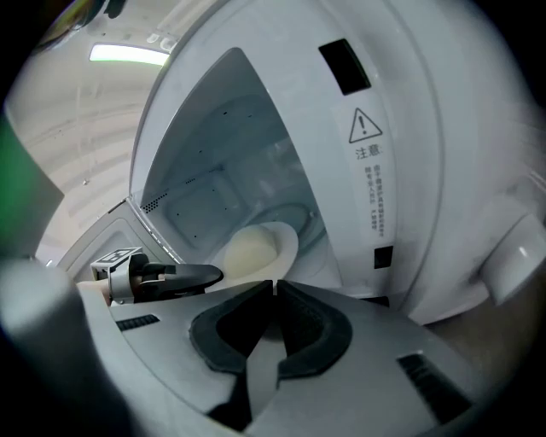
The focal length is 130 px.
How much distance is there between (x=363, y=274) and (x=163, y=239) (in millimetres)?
306

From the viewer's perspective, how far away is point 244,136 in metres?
0.250

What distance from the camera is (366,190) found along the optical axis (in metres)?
0.051

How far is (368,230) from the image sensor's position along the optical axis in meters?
0.061

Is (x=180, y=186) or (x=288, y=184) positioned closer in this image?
(x=180, y=186)

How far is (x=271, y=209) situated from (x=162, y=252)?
0.260m

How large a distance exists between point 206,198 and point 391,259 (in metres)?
0.359

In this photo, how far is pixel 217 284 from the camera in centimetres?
15.6

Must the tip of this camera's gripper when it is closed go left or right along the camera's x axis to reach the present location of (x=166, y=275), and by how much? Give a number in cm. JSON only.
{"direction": "left", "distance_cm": 12.4}

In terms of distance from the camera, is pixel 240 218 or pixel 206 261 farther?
pixel 240 218

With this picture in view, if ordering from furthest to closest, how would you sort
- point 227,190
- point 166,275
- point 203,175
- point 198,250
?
point 227,190
point 203,175
point 198,250
point 166,275

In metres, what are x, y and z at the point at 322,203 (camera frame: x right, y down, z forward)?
(0.024, -0.007, 0.063)

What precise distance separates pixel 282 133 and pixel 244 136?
8.9cm

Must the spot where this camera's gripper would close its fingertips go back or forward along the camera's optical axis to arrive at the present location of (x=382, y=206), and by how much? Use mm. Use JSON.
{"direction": "back", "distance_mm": 55}

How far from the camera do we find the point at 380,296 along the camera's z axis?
92mm

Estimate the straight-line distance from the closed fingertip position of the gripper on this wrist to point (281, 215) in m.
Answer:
0.180

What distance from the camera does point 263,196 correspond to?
0.402 metres

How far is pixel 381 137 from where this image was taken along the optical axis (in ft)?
0.119

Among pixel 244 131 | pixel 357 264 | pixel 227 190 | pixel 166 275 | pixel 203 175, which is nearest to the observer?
pixel 357 264

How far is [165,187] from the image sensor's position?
0.652 feet

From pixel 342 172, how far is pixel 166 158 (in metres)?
0.154

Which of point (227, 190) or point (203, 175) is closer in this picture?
point (203, 175)

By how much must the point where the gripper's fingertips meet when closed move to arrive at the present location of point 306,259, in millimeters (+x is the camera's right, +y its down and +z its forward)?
(44, -4, 38)

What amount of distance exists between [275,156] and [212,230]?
248 mm

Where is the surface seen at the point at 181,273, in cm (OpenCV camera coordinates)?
(-11.6, 7.0, 13.1)

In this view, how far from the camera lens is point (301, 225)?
0.697 ft

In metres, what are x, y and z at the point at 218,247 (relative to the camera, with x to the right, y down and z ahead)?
(-0.138, 0.073, 0.298)
